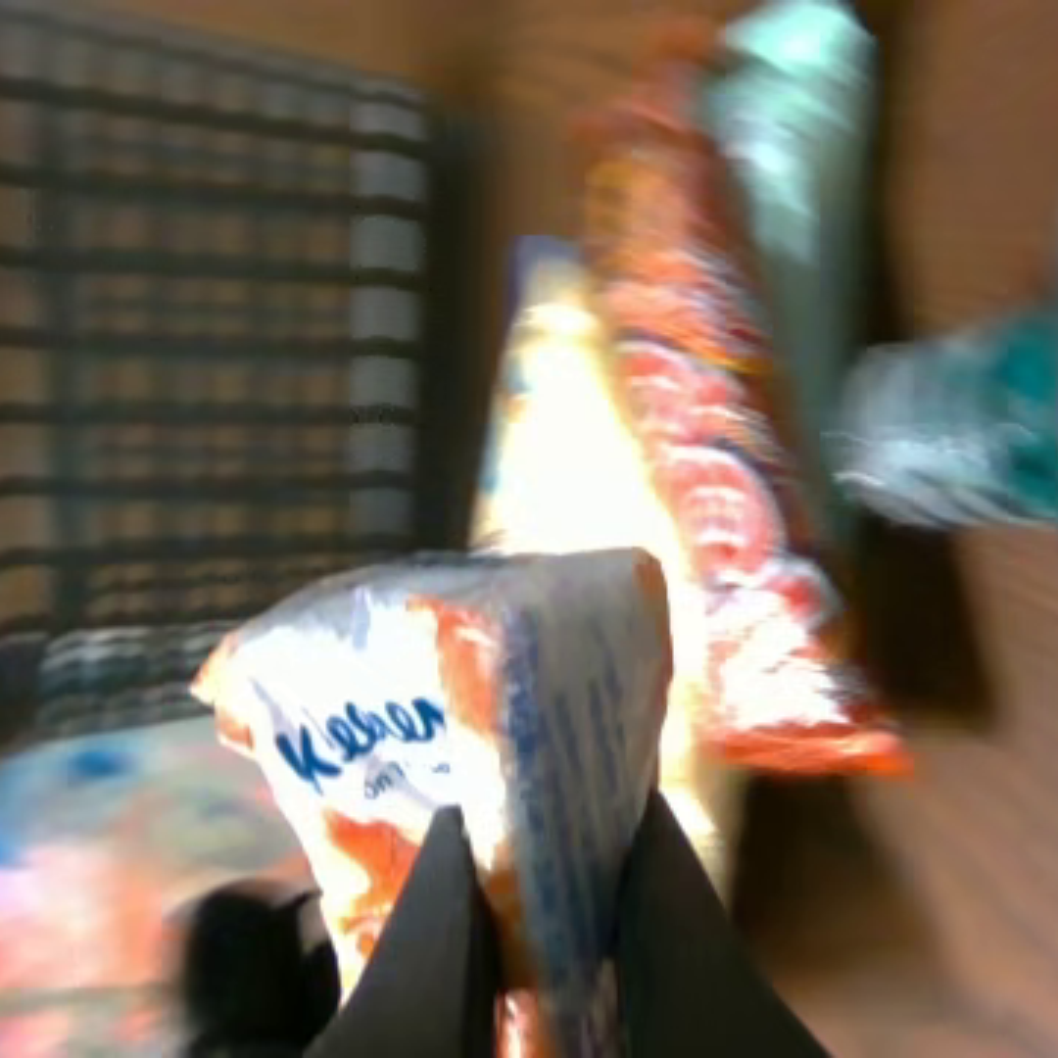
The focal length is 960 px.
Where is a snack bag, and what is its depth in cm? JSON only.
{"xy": [794, 721], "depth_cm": 18.7}
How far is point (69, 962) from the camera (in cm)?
106.1
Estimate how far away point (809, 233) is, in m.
0.196
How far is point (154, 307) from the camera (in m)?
0.450
